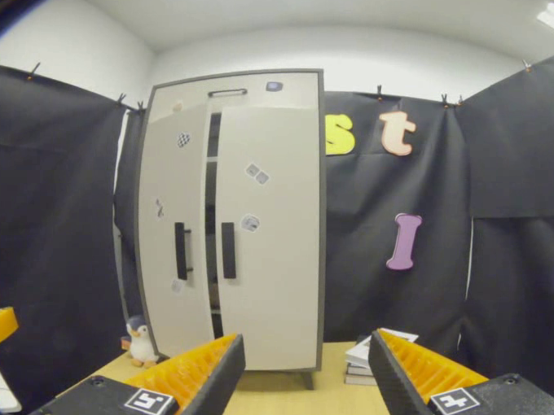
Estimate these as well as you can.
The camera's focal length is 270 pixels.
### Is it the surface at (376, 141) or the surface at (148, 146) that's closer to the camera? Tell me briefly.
the surface at (148, 146)

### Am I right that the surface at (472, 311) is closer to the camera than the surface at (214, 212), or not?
no

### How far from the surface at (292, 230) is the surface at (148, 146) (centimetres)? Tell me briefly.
Around 49.1 centimeters, point to point.

